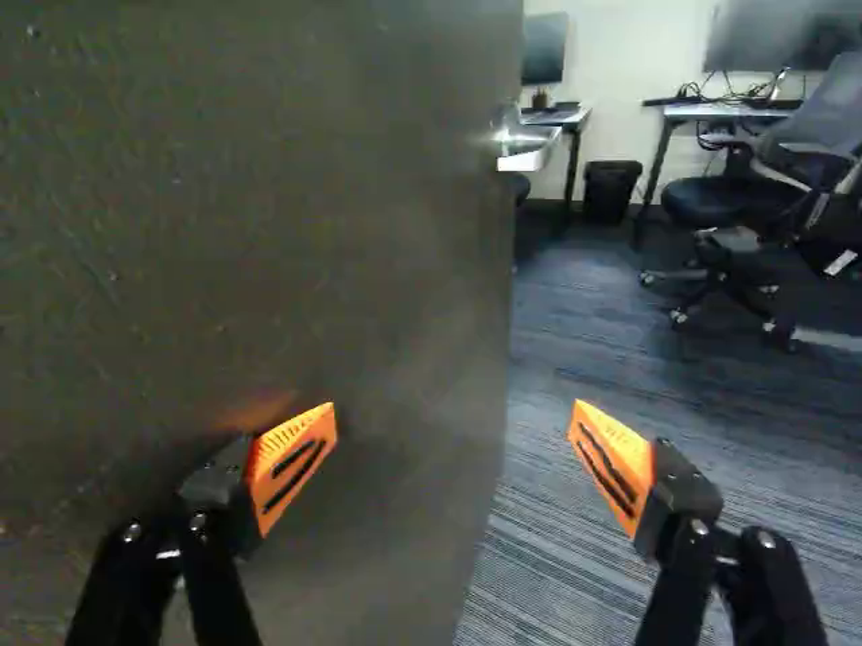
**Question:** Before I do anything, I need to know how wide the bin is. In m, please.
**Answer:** Somewhere near 0.32 m.

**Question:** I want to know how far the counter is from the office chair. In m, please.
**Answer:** The distance is about 0.79 m.

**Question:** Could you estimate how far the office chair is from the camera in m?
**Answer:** Estimated at 1.29 m.

